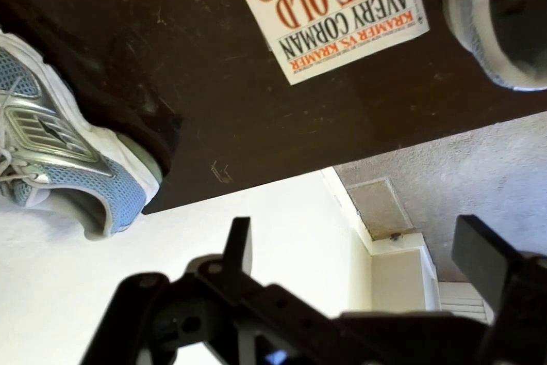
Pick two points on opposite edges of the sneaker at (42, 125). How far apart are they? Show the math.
Real size ≈ 12.5 cm
Edge pixels: (7, 198), (64, 83)
Size in the image = sqrt((64 - 7)^2 + (198 - 83)^2) = 128 px
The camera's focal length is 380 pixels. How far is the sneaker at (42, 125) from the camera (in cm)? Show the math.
Depth = focal length * real size / size in the image = 380 * 12.5 / 128 = 37.1 cm
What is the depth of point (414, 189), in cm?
150.2
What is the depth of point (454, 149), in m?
1.34
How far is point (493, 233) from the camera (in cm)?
13.7
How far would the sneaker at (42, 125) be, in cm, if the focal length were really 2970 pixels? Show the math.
Depth = focal length * real size / size in the image = 2970 * 12.5 / 128 = 290.0 cm
